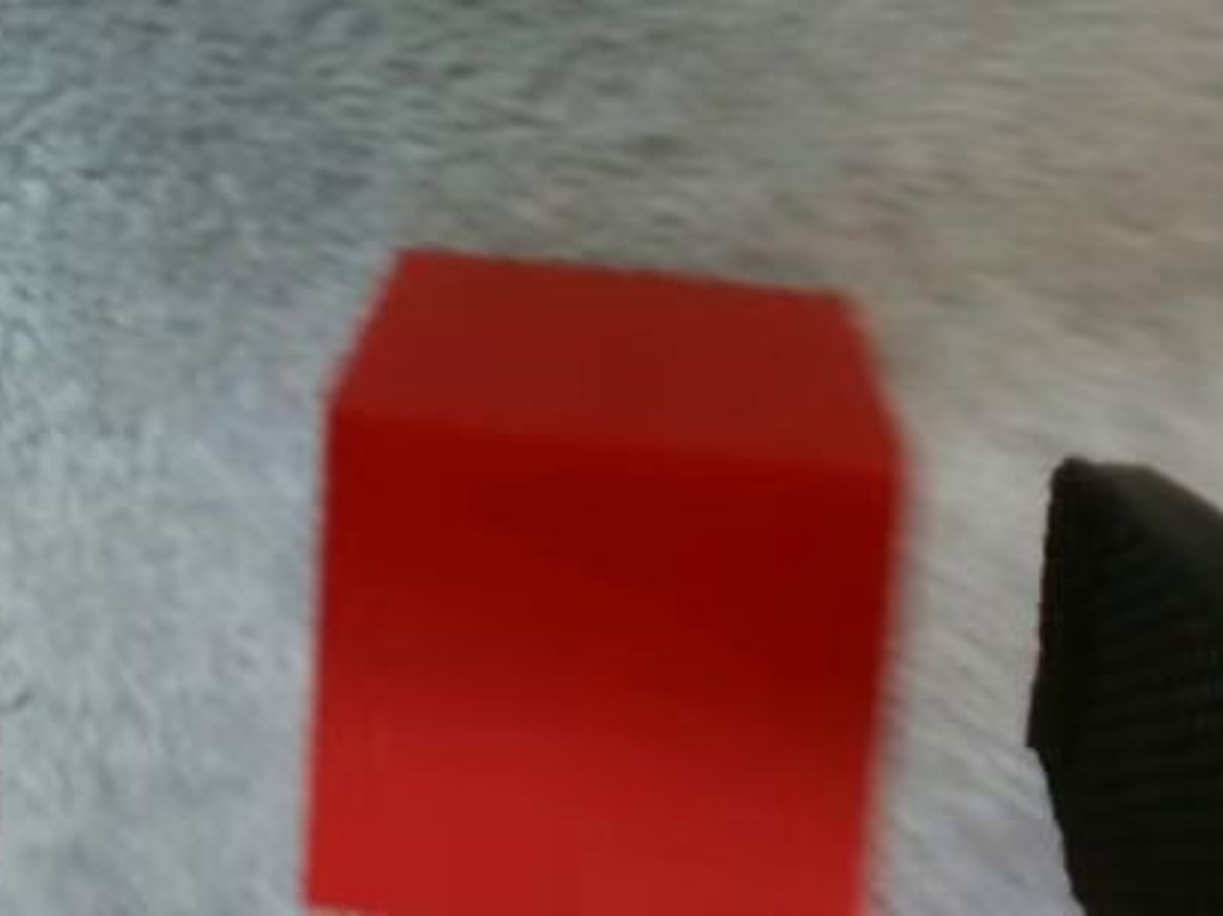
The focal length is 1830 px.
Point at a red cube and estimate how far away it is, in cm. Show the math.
Position in the image: (594, 570)
Edge pixels: (321, 580), (890, 607)
Size in pixels = √((890 − 321)² + (607 − 580)²) = 570 px
Actual size ≈ 3.8 cm
Depth = focal length × actual size ÷ size in pixels = 1830 × 3.8 ÷ 570 = 12.2 cm
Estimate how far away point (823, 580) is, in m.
0.122
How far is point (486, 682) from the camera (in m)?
0.125
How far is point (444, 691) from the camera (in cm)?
12.6
